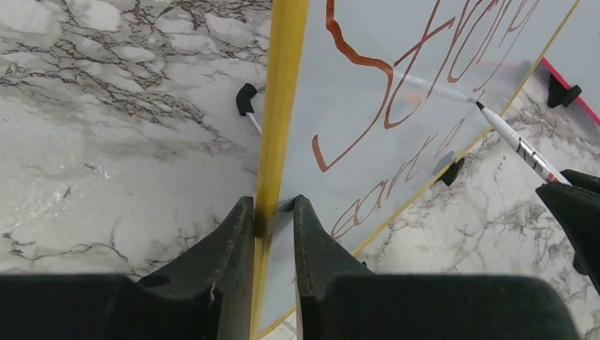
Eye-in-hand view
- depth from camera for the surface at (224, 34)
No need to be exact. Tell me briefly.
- In camera coordinates, the surface at (224, 34) has a depth of 30cm.
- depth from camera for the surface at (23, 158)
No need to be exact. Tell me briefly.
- In camera coordinates, the surface at (23, 158) has a depth of 22cm.
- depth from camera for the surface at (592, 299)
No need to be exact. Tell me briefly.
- In camera coordinates, the surface at (592, 299) has a depth of 53cm.
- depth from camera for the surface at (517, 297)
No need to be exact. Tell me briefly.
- In camera coordinates, the surface at (517, 297) has a depth of 3cm.
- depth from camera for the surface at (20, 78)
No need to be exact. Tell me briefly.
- In camera coordinates, the surface at (20, 78) has a depth of 22cm.
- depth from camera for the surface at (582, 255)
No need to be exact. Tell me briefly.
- In camera coordinates, the surface at (582, 255) has a depth of 25cm.
